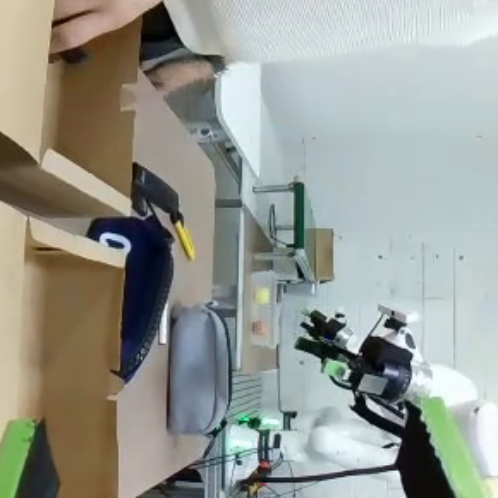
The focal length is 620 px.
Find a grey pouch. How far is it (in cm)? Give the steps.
Location: (200, 388)
Opposite edges: (200, 306), (200, 433)
Span in the image = 433 - 306 = 127 px
True span ~ 20.9 cm
Depth = focal length * true span / span in the image = 620 * 20.9 / 127 = 102.0 cm
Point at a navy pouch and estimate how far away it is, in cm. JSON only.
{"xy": [146, 242], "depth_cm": 73.7}
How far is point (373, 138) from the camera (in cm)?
360.1
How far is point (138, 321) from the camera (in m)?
0.687
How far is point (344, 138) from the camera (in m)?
3.638
